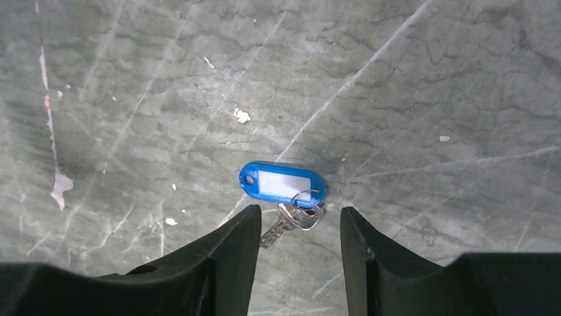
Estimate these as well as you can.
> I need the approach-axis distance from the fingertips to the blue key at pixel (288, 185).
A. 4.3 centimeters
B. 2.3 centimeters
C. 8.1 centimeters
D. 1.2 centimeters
B
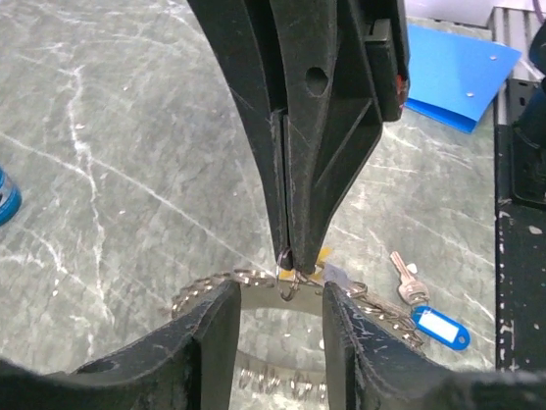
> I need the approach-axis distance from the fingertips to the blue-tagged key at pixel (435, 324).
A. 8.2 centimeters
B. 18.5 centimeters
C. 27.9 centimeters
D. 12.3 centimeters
A
